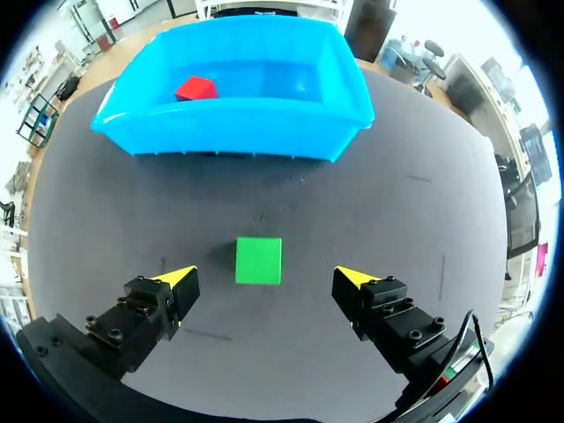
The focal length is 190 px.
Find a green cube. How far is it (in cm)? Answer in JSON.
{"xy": [259, 255], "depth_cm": 11.6}
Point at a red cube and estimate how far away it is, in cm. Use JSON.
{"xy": [196, 88], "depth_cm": 14.4}
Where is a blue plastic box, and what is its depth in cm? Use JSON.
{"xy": [285, 74], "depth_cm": 18.7}
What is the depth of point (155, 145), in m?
0.14
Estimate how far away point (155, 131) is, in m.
0.12
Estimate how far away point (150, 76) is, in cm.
14.9
